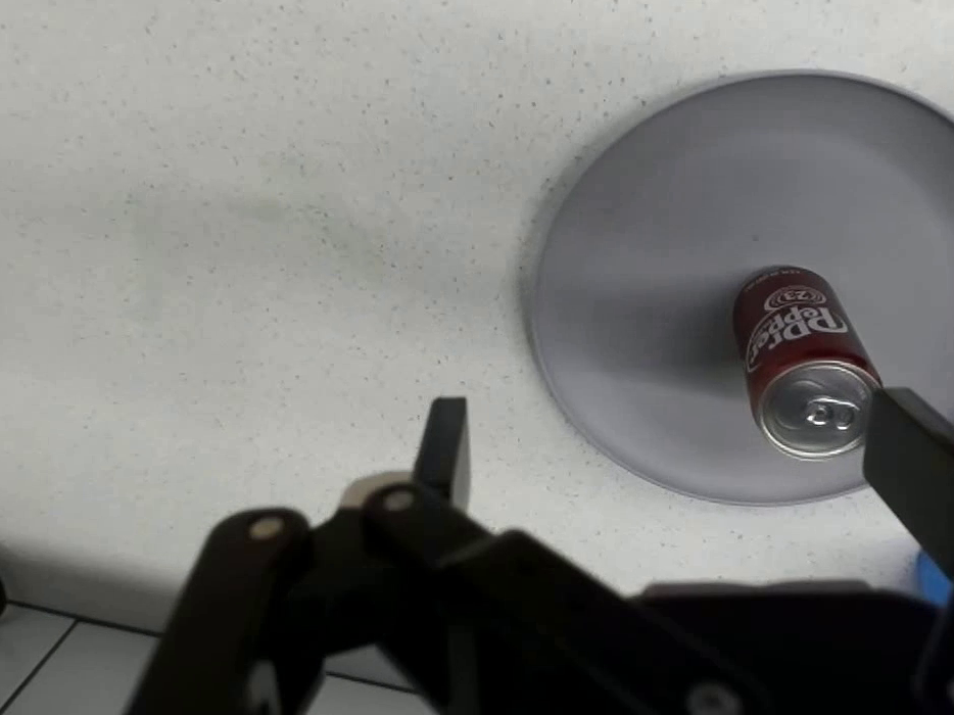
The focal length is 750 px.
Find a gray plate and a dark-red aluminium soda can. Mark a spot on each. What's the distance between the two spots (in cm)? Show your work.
Gray plate: pixel (805, 170), depth ≈ 38.7 cm
Dark-red aluminium soda can: pixel (810, 371), depth ≈ 32.3 cm
Difference across the image ≈ 10.4 cm
Depth difference = 38.7 - 32.3 = 6.4 cm
Total distance = √(difference across the image² + depth difference²) = √(10.4² + 6.4²) = 12.2 cm
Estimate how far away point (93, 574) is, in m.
0.626
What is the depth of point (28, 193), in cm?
46.4
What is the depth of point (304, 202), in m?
0.440
